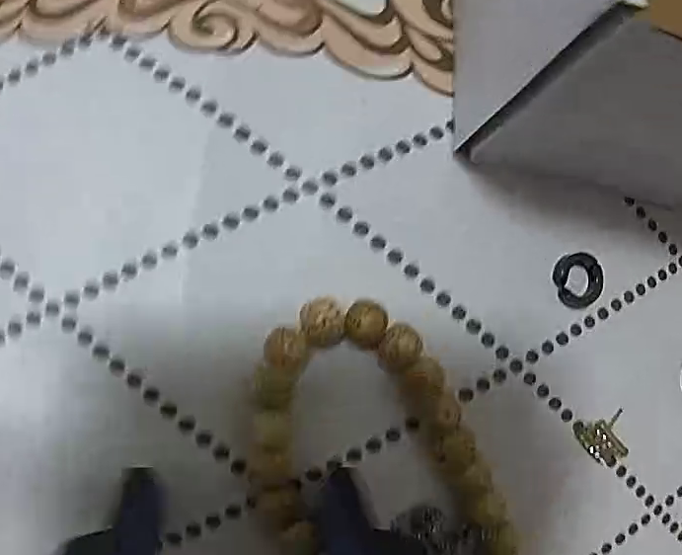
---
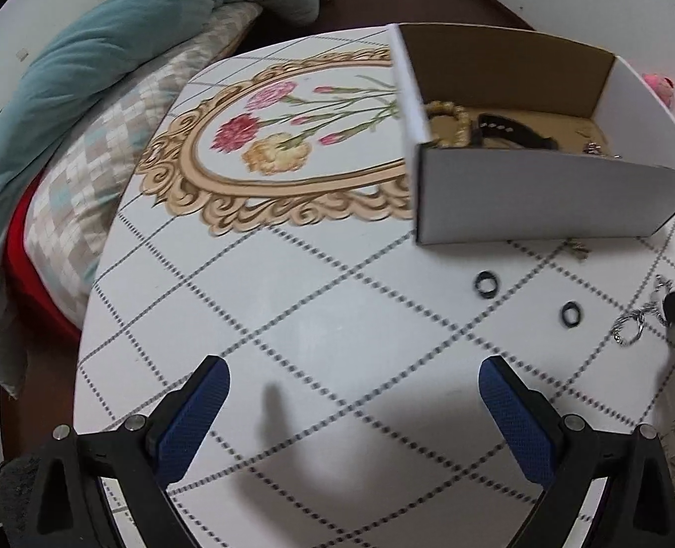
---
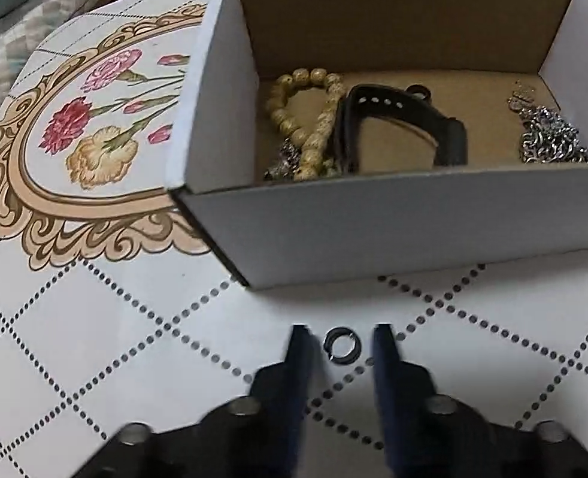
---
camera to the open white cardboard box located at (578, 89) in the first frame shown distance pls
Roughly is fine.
Its depth is about 99 mm.

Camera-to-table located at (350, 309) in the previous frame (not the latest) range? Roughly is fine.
150 mm from the camera.

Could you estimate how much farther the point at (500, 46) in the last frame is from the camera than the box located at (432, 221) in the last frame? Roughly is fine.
The point at (500, 46) in the last frame sits 63 mm further back.

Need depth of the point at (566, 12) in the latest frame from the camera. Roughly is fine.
The point at (566, 12) in the latest frame sits about 126 mm away.

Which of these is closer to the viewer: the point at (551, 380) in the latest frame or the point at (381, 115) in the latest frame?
Looks like the point at (551, 380) in the latest frame.

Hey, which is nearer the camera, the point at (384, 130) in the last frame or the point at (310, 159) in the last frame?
The point at (310, 159) in the last frame is closer to the camera.

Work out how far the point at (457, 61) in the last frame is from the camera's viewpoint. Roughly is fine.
The depth is 171 mm.

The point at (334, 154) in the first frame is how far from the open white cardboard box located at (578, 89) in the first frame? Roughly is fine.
That's roughly 58 mm.

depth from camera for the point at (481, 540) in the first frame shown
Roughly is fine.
I'd say 130 mm.

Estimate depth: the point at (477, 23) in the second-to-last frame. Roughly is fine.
I'd say 1009 mm.

